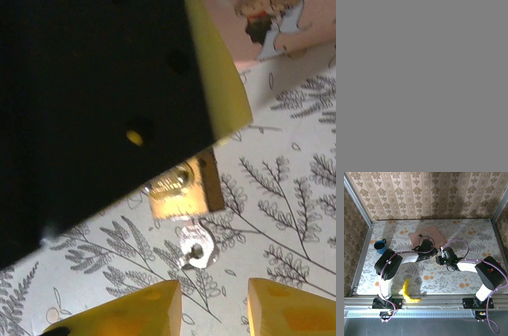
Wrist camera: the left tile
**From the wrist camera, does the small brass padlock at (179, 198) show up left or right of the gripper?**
left

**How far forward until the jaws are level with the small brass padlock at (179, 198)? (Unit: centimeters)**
~1.2cm

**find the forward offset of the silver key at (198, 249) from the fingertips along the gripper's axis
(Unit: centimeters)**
~3.8cm

